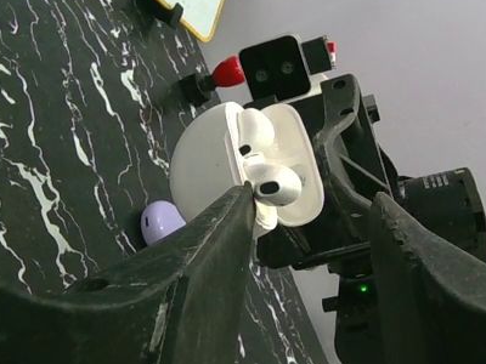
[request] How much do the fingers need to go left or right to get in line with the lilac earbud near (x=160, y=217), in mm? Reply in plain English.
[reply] Lining my fingers up with the lilac earbud near (x=160, y=217) takes a sideways move of 122mm to the left.
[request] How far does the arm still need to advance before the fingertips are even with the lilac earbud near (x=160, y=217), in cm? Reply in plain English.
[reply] Counting only the direction the gripper points, the lilac earbud near (x=160, y=217) is ahead of the jaw tips by 11.8cm.
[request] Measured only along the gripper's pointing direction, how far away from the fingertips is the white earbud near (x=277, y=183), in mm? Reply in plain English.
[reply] Depth-wise, along the approach, the white earbud near (x=277, y=183) lies in front of the fingers by 6mm.
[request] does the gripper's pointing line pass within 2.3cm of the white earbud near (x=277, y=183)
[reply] yep
